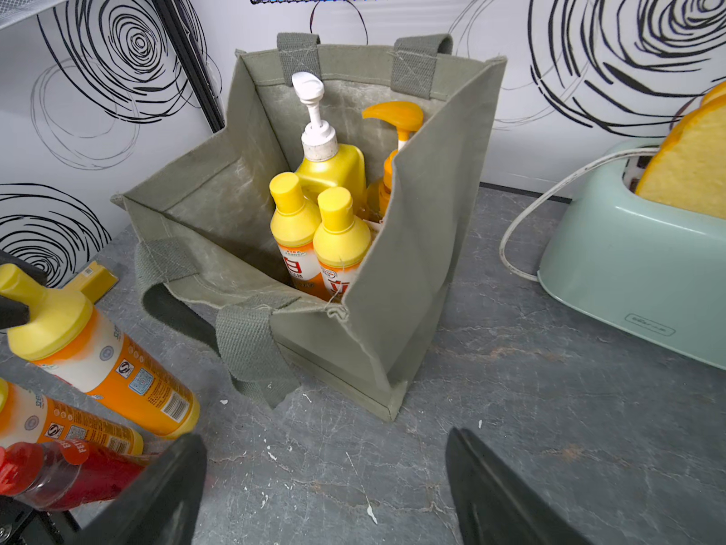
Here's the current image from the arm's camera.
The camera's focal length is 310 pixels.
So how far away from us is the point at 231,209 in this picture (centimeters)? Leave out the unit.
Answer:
29.5
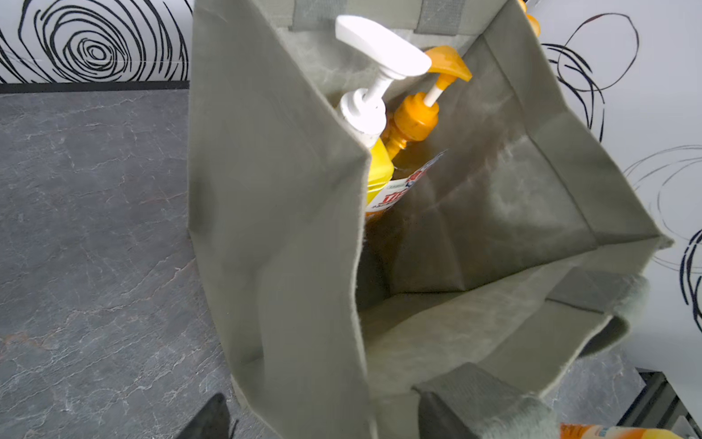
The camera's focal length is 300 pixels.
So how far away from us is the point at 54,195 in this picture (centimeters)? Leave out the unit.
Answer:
30.9
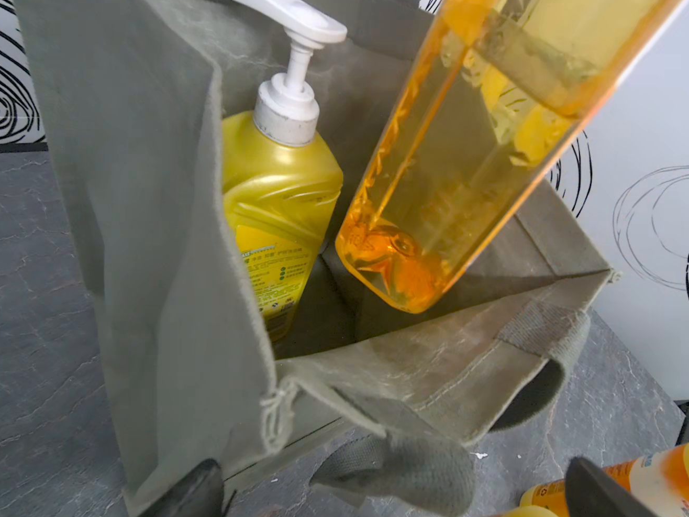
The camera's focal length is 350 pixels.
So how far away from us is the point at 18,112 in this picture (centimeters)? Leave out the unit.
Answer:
44.7
